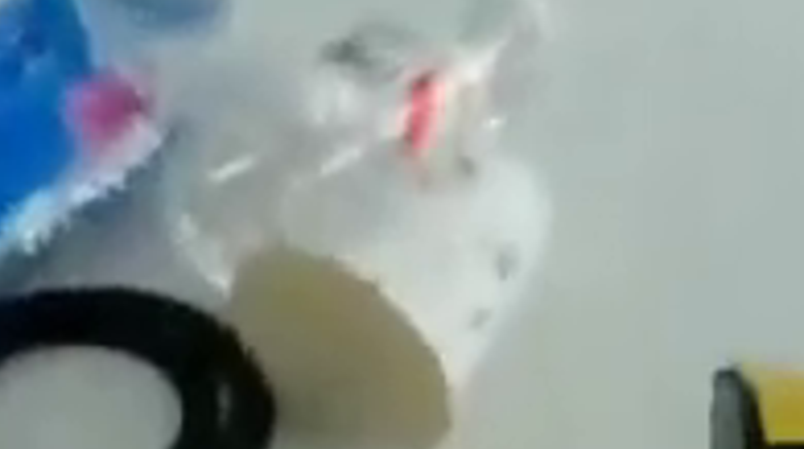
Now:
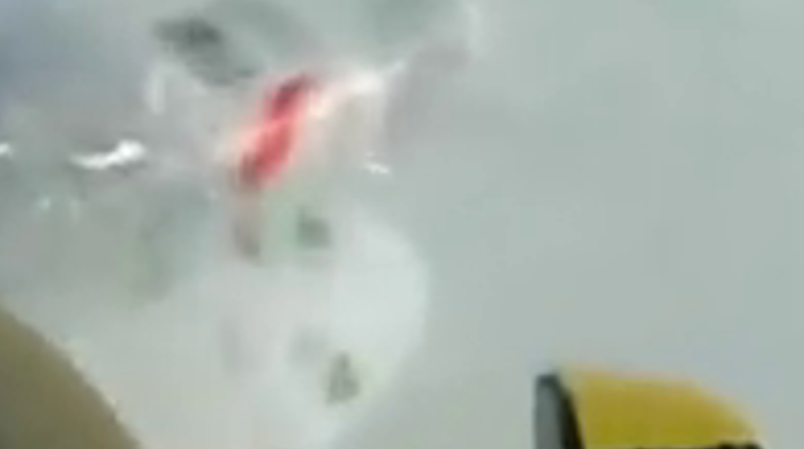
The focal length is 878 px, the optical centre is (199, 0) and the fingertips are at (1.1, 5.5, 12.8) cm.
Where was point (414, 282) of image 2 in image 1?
[538, 194]
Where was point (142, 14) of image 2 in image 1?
[300, 46]
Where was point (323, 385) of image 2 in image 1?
[495, 267]
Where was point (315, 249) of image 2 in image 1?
[468, 178]
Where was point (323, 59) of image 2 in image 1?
[442, 56]
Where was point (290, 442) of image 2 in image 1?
[483, 304]
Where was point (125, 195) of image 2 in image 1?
[340, 169]
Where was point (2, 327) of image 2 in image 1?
[295, 267]
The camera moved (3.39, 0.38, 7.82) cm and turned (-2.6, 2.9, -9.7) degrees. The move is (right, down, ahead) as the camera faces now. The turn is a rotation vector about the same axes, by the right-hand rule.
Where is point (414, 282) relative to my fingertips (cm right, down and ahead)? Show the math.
Match in image 1: (538, 194)
Lens distortion: too large to triangulate
Estimated depth ≈ 17.0 cm
Right of the camera ≈ 4.4 cm
Down from the camera ≈ 5.8 cm
From the fingertips = (right, down, depth) - fingertips = (4.4, 5.8, 17.0) - (1.1, 5.5, 12.8) = (3.3, 0.3, 4.2) cm
If I closed now, would that point be between the fingertips? no
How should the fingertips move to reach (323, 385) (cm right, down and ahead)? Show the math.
Match in image 1: (495, 267)
Lens distortion: large, but it mostly cancels out here
Without the rotation = (495, 267) rotated by (2.6, -2.9, 9.7) degrees = (399, 262)
Parallax in y = 262 - 385 = -123 px
Pixels from centre = 262 - 0 = 262 px
Depth = (focal length × move down - pixels from centre × move ahead) / parallax = (878 × 0.38 - 262 × 7.82) / (-123) = (333.64 - 2048.84) / (-123) = -1715.2 / (-123) = 13.9 cm
Right of the camera ≈ 2.1 cm
Down from the camera ≈ 6.7 cm
From the fingertips = (right, down, depth) - fingertips = (2.1, 6.7, 13.9) - (1.1, 5.5, 12.8) = (1.0, 1.2, 1.1) cm
If I closed now, would that point be between the fingertips? maybe
